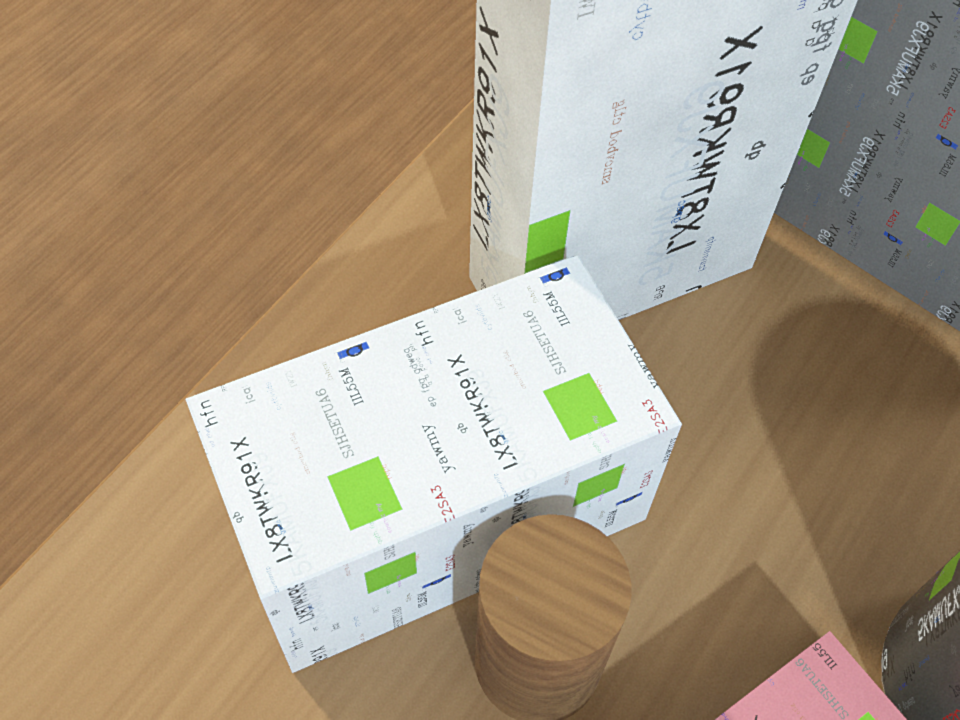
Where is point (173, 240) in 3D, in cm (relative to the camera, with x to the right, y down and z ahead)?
(-33.3, -13.0, 124.4)

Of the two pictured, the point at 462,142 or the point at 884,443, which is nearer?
the point at 884,443

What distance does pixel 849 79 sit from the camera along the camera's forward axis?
38.3 cm

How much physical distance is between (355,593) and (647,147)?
15.5 centimetres

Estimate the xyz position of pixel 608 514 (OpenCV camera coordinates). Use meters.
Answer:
(0.041, 0.049, 0.364)

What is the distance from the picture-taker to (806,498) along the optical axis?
39.2cm

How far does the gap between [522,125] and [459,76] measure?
1093 millimetres

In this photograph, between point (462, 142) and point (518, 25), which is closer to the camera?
point (518, 25)

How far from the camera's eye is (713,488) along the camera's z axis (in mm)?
393

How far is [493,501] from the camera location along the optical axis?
312 millimetres

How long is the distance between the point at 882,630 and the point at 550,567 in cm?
13.2

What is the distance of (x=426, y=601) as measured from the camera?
1.169ft

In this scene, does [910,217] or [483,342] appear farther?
[910,217]

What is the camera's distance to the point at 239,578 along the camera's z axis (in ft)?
1.22

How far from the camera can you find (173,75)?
1367 mm

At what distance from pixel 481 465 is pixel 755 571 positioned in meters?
0.12

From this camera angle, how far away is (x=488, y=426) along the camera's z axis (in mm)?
323
